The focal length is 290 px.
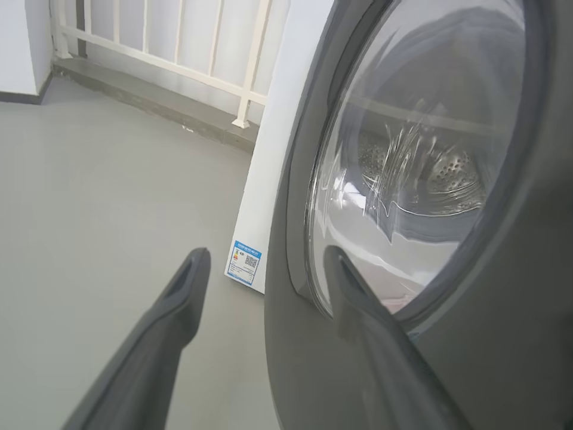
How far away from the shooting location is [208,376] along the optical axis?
21.38 inches

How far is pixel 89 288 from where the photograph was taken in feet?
2.004

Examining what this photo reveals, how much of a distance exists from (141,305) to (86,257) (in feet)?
0.665

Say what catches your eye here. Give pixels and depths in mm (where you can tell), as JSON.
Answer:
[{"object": "blue-edged label", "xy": [244, 262], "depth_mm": 689}, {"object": "white railing", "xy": [180, 68]}]

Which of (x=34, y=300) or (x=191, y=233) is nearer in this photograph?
(x=34, y=300)

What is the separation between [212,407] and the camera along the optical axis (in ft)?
1.649

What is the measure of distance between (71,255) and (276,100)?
23.85 inches

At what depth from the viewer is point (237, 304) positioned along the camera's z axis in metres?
0.699

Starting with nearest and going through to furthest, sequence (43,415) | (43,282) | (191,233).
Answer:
(43,415), (43,282), (191,233)

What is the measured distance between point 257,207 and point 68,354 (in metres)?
0.443

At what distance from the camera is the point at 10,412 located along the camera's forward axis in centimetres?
40.3

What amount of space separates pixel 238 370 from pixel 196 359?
8.5cm

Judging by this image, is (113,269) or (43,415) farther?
(113,269)

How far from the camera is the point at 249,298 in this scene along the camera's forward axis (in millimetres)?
721

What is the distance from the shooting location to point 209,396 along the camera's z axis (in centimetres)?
51.5

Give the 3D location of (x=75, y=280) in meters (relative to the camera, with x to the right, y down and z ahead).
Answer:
(-0.473, 0.149, 0.614)

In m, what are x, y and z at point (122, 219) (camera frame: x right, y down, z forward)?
(-0.472, 0.013, 0.799)

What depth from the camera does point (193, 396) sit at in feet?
1.666
